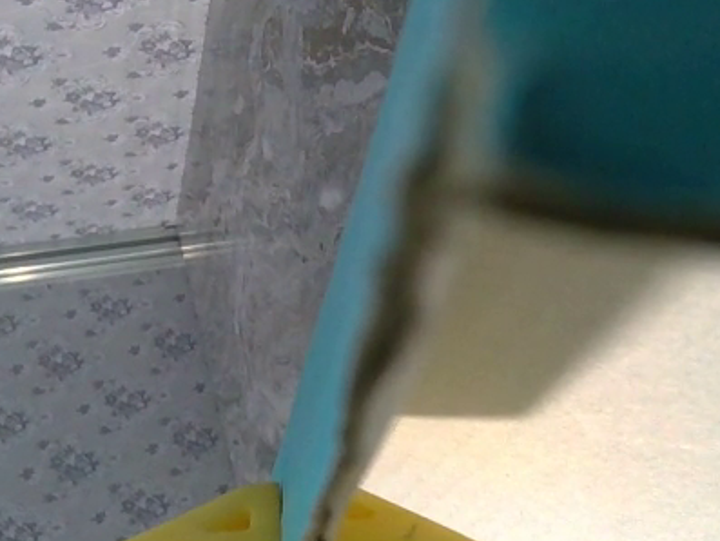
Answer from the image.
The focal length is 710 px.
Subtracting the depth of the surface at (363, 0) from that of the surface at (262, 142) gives 167 millimeters.
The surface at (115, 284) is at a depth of 828 millimeters.
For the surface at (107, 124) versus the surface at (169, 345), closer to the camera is the surface at (107, 124).
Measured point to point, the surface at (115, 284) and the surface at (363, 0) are 602 millimeters apart.
